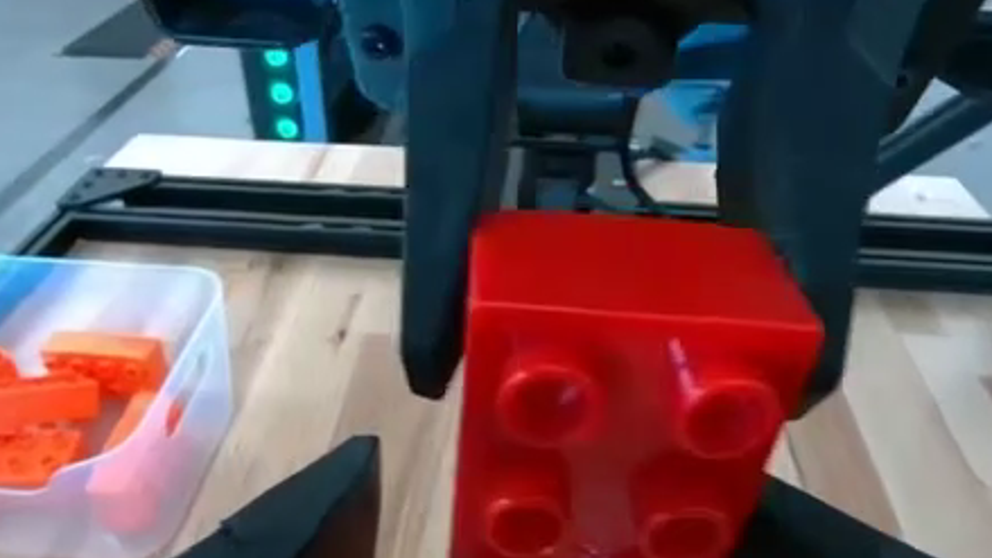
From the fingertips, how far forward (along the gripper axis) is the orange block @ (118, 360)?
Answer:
10.8 inches
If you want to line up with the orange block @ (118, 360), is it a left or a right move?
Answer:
left
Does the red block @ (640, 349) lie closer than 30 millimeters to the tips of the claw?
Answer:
nope
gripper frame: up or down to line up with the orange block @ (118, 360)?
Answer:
down
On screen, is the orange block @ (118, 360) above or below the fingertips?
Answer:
above
